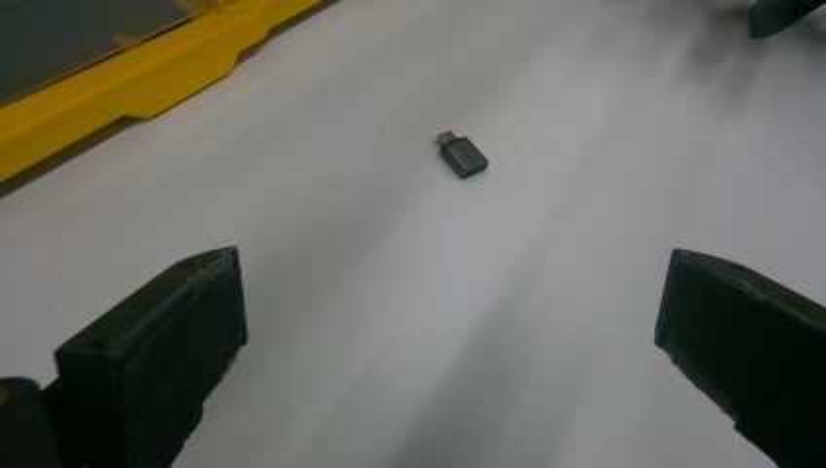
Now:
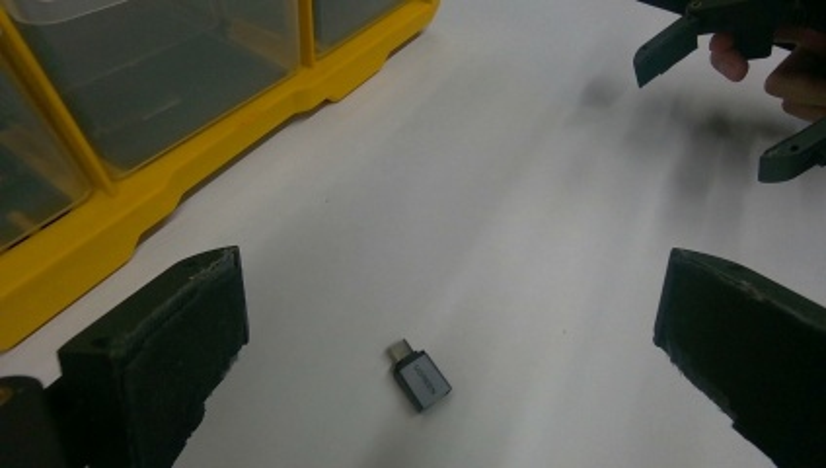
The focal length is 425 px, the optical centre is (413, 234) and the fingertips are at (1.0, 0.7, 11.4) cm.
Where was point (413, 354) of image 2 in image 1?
[457, 139]
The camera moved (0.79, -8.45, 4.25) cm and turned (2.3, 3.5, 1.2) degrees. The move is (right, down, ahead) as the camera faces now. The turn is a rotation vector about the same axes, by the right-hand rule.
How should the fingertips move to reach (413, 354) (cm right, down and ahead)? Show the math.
In image 1: (457, 139)
Lens distortion: small
Without the rotation = (457, 139) rotated by (-2.3, -3.5, -1.2) degrees = (429, 157)
Parallax in y = 157 - 354 = -197 px
Pixels from centre = 157 - 234 = -77 px
Depth = (focal length · move down - pixels from centre · move ahead) / parallax = (425 · (-8.45) - (-77) · 4.25) / (-197) = (-3591.25 - (-327.25)) / (-197) = -3264 / (-197) = 16.6 cm
Right of the camera = (x - centre x) · depth / focal length = (413 - 413) · 16.6 / 425 = 0.0 cm
Down from the camera = (y - centre y) · depth / focal length = (354 - 234) · 16.6 / 425 = 4.7 cm
Offset = (right, down, depth) - fingertips = (0.0, 4.7, 16.6) - (1.0, 0.7, 11.4) = (-1.0, 4.0, 5.2) cm
Between the fingers? no
